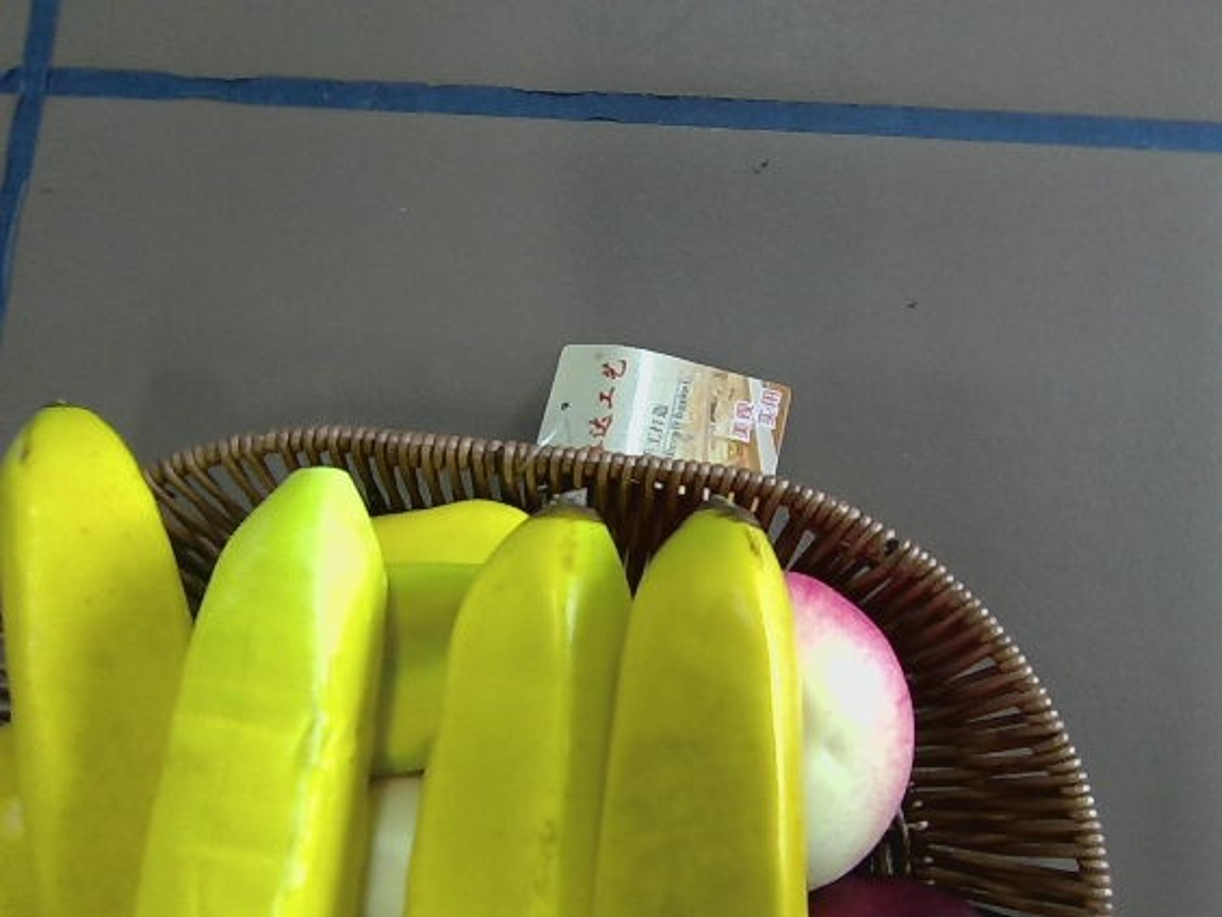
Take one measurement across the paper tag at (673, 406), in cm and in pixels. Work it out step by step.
Physical size ≈ 7.2 cm
Edge pixels: (551, 390), (785, 421)
Apparent size = √((785 - 551)² + (421 - 390)²) = 236 px
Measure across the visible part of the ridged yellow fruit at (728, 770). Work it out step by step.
Physical size ≈ 3.6 cm
Edge pixels: (609, 770), (800, 770)
Apparent size = 800 - 609 = 191 px
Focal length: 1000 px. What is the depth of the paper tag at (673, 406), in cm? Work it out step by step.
Depth = focal length × physical size / apparent size = 1000 × 7.2 / 236 = 30.5 cm
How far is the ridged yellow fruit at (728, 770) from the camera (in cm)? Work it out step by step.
Depth = focal length × physical size / apparent size = 1000 × 3.6 / 191 = 18.8 cm
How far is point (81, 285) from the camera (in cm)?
32.0
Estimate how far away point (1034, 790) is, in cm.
25.6
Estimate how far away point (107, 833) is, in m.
0.203
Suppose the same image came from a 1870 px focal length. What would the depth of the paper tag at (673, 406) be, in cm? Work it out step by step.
Depth = focal length × physical size / apparent size = 1870 × 7.2 / 236 = 57.1 cm
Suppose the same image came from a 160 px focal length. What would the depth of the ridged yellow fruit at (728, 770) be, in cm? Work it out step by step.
Depth = focal length × physical size / apparent size = 160 × 3.6 / 191 = 3.0 cm
